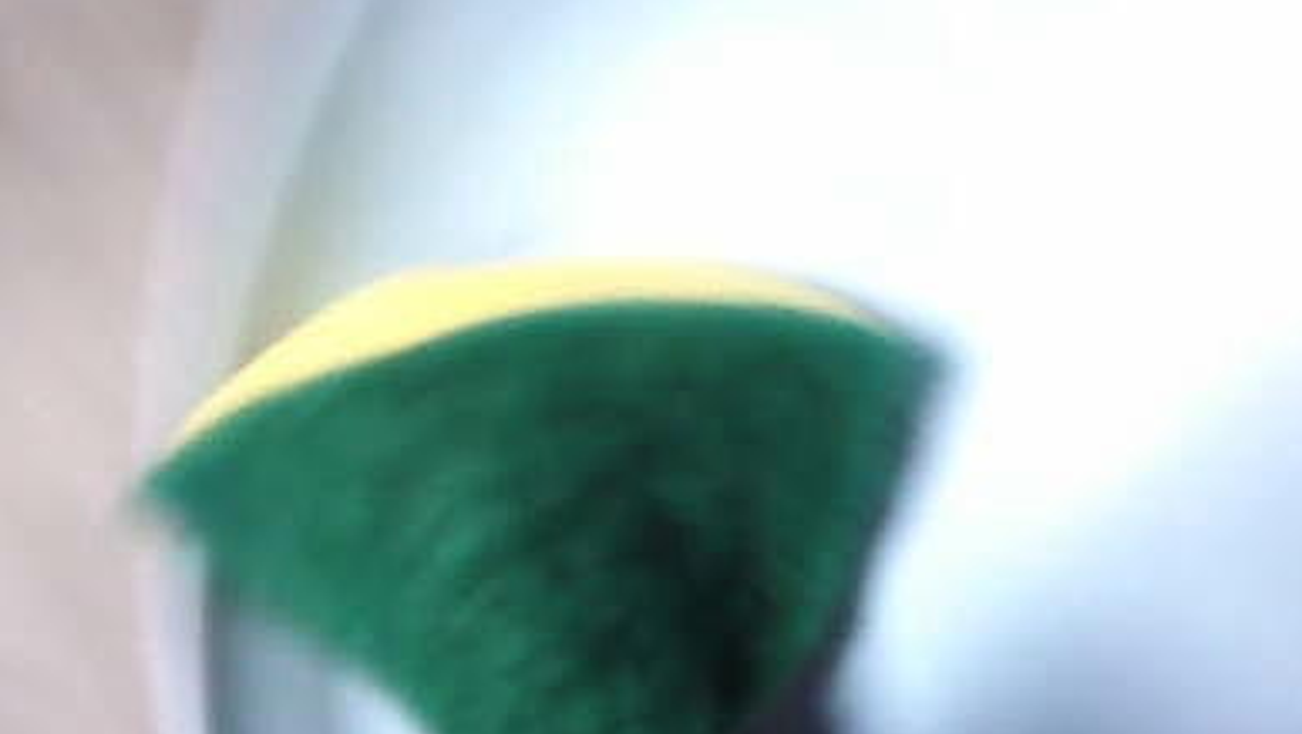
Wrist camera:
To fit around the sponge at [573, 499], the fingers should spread 0.06 metres.
